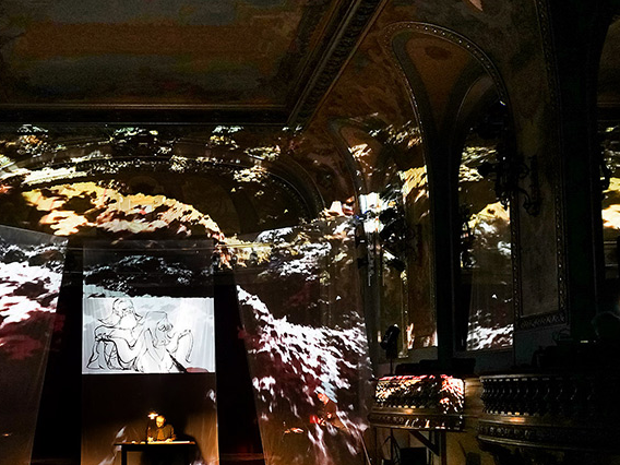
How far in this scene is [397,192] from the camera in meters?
13.7

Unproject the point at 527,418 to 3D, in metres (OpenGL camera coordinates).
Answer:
(1.52, -1.30, -7.40)

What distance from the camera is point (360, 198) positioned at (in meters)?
15.1

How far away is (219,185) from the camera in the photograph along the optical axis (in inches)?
682

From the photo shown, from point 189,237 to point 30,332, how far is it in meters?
3.72

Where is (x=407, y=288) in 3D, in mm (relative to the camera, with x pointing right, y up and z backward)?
(1241, -719, -13441)

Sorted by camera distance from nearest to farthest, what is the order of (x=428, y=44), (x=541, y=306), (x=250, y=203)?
(x=541, y=306), (x=428, y=44), (x=250, y=203)

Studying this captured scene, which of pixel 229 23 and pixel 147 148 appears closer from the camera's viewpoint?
pixel 229 23

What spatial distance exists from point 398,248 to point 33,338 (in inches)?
209

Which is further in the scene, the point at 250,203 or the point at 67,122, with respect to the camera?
the point at 250,203

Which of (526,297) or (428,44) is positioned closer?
(526,297)

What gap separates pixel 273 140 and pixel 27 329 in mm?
4435

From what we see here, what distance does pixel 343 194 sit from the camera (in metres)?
15.9

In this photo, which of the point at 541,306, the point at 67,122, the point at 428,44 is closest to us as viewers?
the point at 541,306

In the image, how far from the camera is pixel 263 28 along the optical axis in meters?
11.4

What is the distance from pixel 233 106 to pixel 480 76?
153 inches

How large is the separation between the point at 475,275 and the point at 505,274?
0.87 meters

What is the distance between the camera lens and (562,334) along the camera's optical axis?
825cm

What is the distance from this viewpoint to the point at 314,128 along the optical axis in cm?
1441

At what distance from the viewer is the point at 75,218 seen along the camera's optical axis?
56.1ft

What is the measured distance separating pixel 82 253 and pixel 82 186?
1131 mm

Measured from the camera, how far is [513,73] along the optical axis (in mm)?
9284

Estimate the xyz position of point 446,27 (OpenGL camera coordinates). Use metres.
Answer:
(1.29, 1.93, -10.08)
